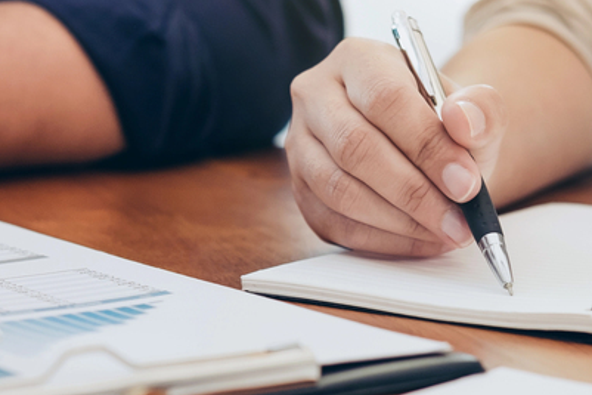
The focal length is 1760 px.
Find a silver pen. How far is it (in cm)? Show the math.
Pixel: (436, 99)
Endpoints: (400, 11), (510, 292)
Size in pixels = √((510 − 400)² + (292 − 11)²) = 302 px
True size ≈ 11.1 cm
Distance = focal length × true size / size in pixels = 1760 × 11.1 / 302 = 64.7 cm
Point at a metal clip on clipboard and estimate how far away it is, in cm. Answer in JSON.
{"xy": [112, 392], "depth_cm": 48.7}
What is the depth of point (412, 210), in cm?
66.1
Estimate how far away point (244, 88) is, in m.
0.977
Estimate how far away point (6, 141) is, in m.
0.865
